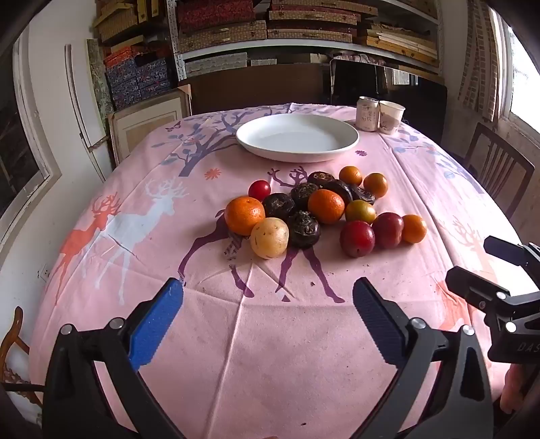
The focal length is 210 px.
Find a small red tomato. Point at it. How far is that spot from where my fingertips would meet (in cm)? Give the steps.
Where the fingertips would meet: pixel (267, 276), depth ≈ 13.1 cm
Small red tomato: pixel (259, 189), depth ≈ 27.4 cm
Forward = object depth - fingertip depth = 27.4 - 13.1 = 14.3 cm
Right of the fingertips ≈ -1.0 cm
Down from the fingertips ≈ -7.8 cm
Distance = sqrt(forward^2 + right^2 + down^2) = sqrt(14.3^2 + (-1.0)^2 + (-7.8)^2) = 16.3 cm
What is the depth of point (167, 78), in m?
1.020
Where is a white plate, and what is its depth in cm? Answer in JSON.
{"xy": [282, 137], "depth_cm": 43.7}
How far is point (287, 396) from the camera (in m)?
0.116
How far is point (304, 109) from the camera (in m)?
0.602
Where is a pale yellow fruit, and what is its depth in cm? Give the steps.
Pixel: (269, 238)
Edge pixels: (269, 217), (269, 258)
Span in the image = 258 - 217 = 41 px
Real span ≈ 4.1 cm
Depth = focal length * real span / span in the image = 210 * 4.1 / 41 = 21.0 cm
